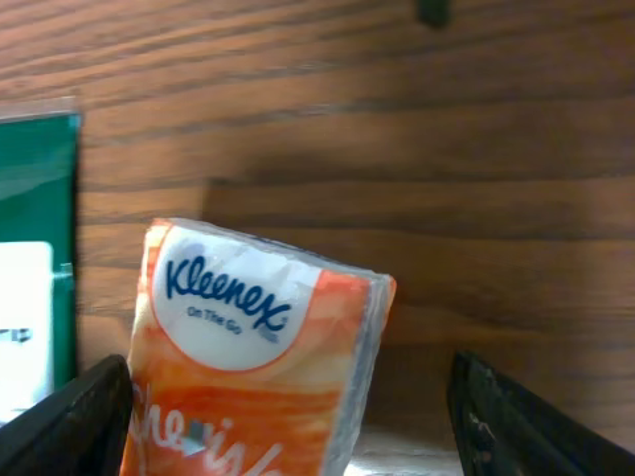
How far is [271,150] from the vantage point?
0.376ft

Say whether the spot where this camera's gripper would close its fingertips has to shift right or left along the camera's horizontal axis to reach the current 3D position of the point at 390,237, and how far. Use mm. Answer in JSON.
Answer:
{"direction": "right", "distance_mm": 26}

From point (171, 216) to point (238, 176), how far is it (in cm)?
2.3

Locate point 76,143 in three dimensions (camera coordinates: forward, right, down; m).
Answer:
(0.126, -0.074, -0.029)

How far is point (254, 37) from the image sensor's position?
0.117 meters

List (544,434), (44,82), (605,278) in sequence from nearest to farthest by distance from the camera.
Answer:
1. (544,434)
2. (605,278)
3. (44,82)

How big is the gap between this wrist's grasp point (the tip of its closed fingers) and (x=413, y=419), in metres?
0.034

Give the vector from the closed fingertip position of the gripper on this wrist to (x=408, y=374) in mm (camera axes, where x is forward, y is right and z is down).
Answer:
(11, 30, -1)

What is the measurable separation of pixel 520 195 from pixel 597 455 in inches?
2.23

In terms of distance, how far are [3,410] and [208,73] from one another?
115 mm

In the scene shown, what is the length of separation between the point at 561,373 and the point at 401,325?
3.6cm

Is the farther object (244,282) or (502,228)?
(502,228)

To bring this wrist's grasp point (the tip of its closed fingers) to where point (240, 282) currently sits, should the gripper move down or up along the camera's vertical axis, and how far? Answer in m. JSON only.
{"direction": "up", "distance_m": 0.026}

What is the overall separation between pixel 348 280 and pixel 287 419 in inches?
1.14

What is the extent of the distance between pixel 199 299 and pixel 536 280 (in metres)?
0.075

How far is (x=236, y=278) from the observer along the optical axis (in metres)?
0.083

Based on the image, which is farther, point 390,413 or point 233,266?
point 390,413

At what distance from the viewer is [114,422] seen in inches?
3.38

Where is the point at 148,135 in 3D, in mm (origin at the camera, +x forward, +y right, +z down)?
(122, -50, -30)

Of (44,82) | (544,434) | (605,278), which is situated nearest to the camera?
(544,434)

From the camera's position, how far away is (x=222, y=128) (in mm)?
118

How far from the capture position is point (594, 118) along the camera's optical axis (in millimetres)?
100

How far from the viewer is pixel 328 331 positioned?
0.081 metres

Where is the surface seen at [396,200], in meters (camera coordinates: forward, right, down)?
(0.108, 0.019, -0.009)

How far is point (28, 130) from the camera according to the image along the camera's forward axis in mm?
128

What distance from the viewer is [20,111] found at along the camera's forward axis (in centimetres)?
13.0

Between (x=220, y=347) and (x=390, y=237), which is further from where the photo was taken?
(x=390, y=237)
